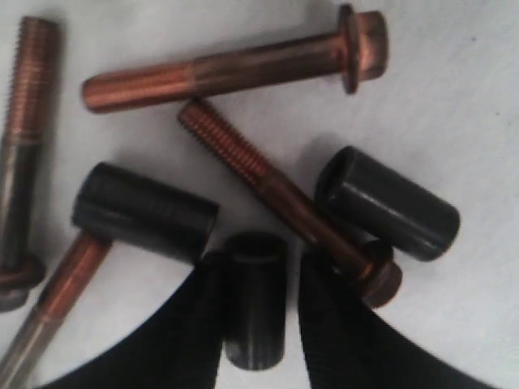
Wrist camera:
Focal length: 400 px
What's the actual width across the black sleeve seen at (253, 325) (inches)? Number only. 0.6
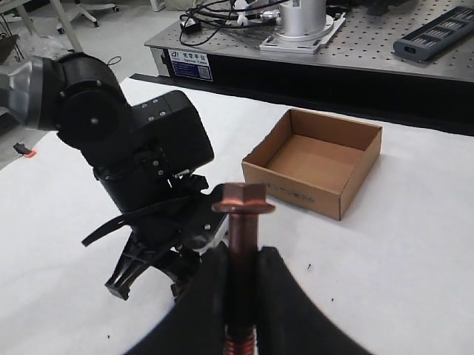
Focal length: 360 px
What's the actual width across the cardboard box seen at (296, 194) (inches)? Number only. 6.4
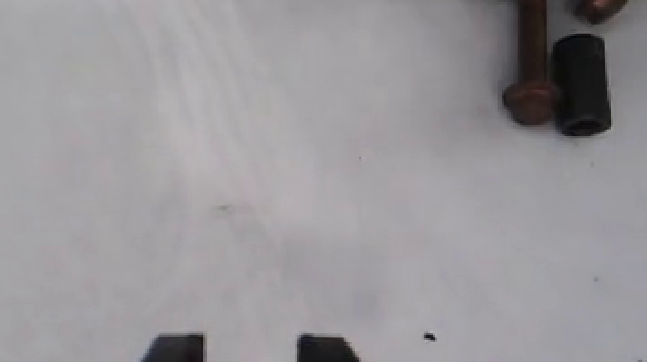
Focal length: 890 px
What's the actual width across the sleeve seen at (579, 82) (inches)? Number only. 0.8
